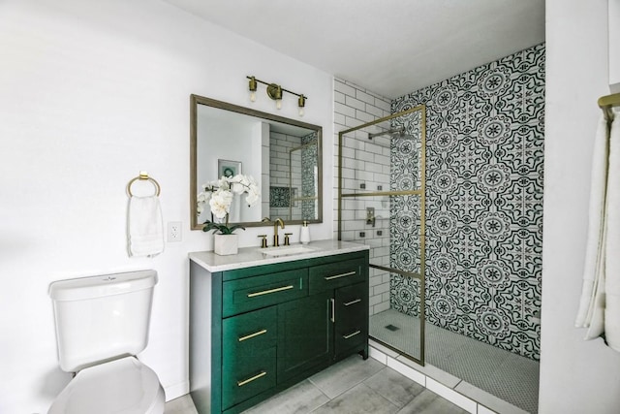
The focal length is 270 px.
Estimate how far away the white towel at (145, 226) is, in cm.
161.8
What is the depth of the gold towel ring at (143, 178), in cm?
165.1
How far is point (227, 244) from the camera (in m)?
1.796
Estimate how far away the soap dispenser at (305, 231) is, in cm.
235.8
